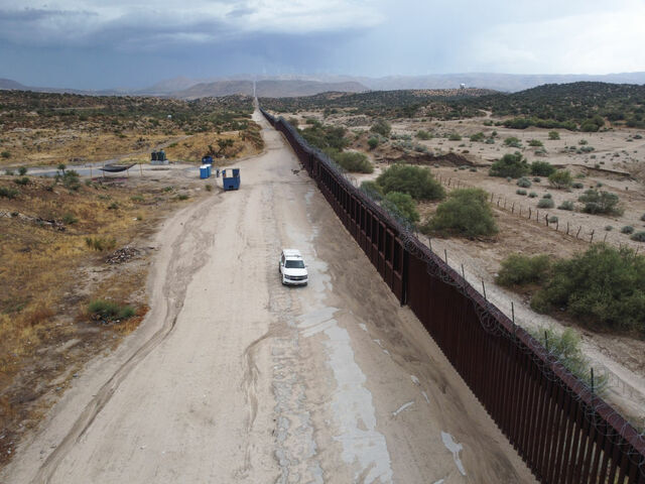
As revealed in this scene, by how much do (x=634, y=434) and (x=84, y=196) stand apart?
34661 mm

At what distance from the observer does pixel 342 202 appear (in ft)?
96.5

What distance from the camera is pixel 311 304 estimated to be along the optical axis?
17.4 m

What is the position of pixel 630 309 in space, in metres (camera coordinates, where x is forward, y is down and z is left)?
(15.73, 2.14, -9.81)

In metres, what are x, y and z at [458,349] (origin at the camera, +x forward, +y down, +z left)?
(12.76, 2.77, -3.50)

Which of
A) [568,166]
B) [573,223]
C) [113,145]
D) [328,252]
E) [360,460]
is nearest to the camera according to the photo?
[360,460]

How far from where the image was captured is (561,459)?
27.5ft

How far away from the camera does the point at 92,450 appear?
33.6ft

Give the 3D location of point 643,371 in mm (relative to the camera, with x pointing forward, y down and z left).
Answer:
(13797, 3620, -8972)

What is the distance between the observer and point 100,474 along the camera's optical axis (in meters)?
9.59

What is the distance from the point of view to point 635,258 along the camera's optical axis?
17641 millimetres

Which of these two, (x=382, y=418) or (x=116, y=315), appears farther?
(x=116, y=315)

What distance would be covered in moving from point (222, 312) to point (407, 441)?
8.47m

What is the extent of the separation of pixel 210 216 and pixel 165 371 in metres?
18.3

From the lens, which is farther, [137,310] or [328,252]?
[328,252]

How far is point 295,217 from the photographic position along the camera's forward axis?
30016 millimetres

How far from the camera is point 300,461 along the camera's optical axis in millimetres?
9828

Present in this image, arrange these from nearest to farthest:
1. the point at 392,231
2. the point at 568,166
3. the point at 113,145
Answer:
1. the point at 392,231
2. the point at 568,166
3. the point at 113,145

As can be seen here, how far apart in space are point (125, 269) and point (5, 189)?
13649 millimetres

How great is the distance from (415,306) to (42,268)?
1543 centimetres

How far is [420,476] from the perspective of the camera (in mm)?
9461

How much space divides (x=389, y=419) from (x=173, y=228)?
20.0 m

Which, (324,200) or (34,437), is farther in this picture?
(324,200)
